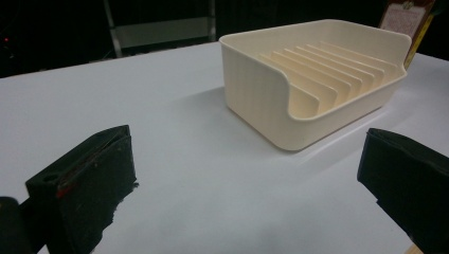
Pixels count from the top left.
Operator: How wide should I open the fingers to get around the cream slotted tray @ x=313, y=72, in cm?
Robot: About 24.3 centimetres.
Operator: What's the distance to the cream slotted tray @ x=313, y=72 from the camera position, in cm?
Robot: About 28.0 centimetres.
